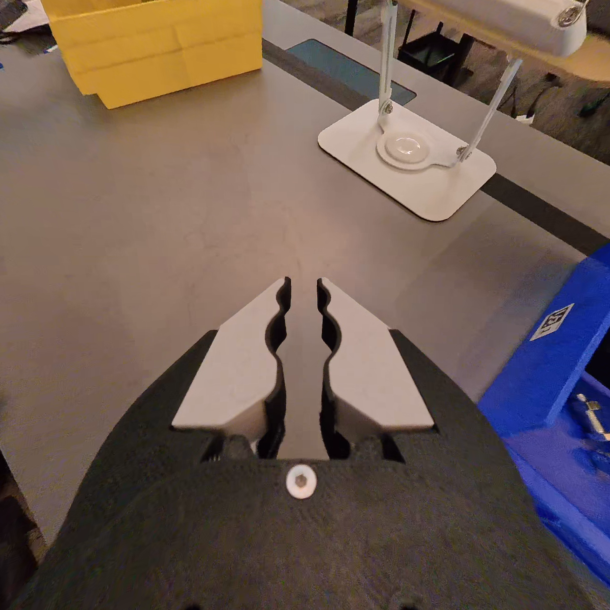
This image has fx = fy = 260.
Input: What's the z-distance of point (574,125) from the camera?
[A] 37.3 in
[B] 60.7 in
[C] 98.8 in
Output: B
Input: What depth would a depth sensor at the camera report for point (162,391)?
[A] 5.7 in
[B] 2.8 in
Output: B
Input: Please determine how far apart point (524,172) and point (424,237) are.
[A] 8.1 in
[B] 13.2 in
Output: A
Input: In this photo, does point (327,30) lie less than 10 in from the point the shot was taken from?
[A] Yes
[B] No
Output: B
Input: For this image, determine the depth of point (524,172).
[A] 9.7 in
[B] 6.5 in
[C] 14.5 in
Output: C
Input: Point (424,237) — depth?
[A] 7.5 in
[B] 12.5 in
Output: B
Input: Which is further off, point (527,427) or point (171,111)?
[A] point (527,427)
[B] point (171,111)
Output: B
Input: Work out how far point (574,125) is from point (327,30).
[A] 76.9 in
[B] 48.7 in
Output: A
